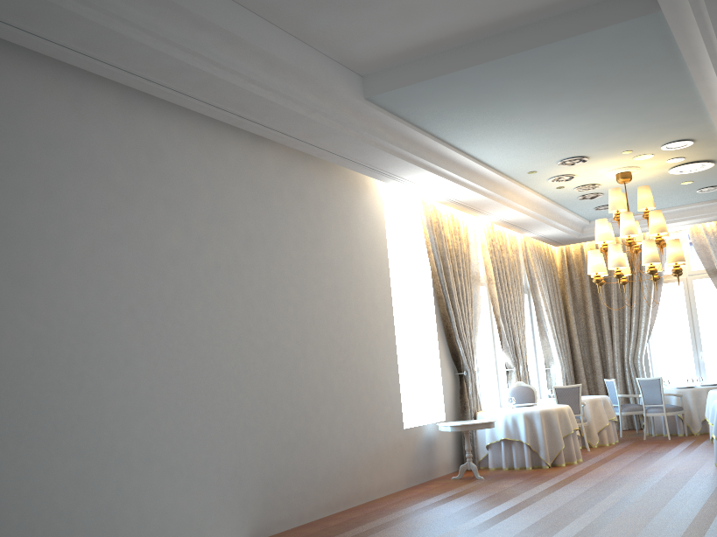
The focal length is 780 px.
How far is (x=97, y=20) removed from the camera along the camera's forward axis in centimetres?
539

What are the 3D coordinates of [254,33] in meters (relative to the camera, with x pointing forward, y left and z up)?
(6.46, 0.87, 1.95)

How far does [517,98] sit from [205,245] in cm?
372

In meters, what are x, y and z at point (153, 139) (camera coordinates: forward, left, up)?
(7.01, 1.86, 1.17)

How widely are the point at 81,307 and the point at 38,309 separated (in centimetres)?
41

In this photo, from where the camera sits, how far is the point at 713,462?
1045 cm

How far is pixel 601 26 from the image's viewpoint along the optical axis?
687 cm

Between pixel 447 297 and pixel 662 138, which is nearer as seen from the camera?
pixel 662 138

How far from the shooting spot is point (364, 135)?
857 cm

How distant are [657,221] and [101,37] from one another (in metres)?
8.63

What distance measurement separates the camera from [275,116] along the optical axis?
7576mm

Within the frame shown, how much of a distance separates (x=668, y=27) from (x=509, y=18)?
1.39 metres

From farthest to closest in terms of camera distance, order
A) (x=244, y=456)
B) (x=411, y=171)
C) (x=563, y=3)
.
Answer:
1. (x=411, y=171)
2. (x=244, y=456)
3. (x=563, y=3)

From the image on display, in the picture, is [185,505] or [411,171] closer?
[185,505]

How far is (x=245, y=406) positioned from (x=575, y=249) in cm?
1161

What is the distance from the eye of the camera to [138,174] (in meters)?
6.78

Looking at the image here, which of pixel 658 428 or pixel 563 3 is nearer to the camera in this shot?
pixel 563 3

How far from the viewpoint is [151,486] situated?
6.37 metres

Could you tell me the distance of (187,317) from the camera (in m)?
7.05

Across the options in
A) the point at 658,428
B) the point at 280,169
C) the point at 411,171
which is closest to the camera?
the point at 280,169

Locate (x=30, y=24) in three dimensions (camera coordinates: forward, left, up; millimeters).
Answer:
(5330, 2273, 1688)

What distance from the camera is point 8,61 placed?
5763mm

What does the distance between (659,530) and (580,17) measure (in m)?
4.49
